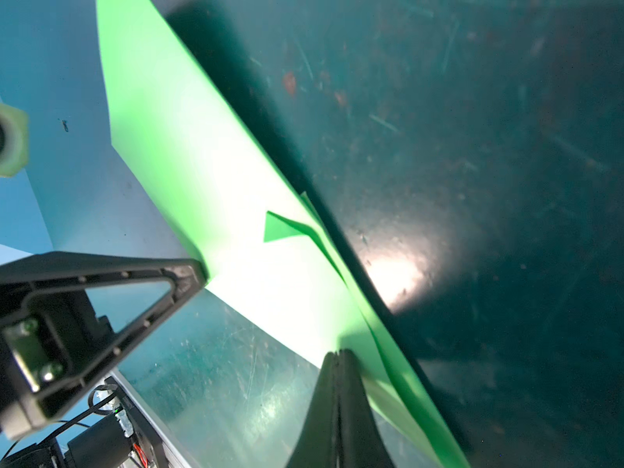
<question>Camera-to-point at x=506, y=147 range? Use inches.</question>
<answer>2.0 in</answer>
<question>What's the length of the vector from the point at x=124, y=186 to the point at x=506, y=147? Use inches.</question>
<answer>8.8 in</answer>
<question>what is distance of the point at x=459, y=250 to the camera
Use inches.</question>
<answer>2.4 in</answer>
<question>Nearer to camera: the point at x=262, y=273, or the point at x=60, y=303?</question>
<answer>the point at x=262, y=273</answer>
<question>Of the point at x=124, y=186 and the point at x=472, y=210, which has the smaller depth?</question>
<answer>the point at x=472, y=210</answer>
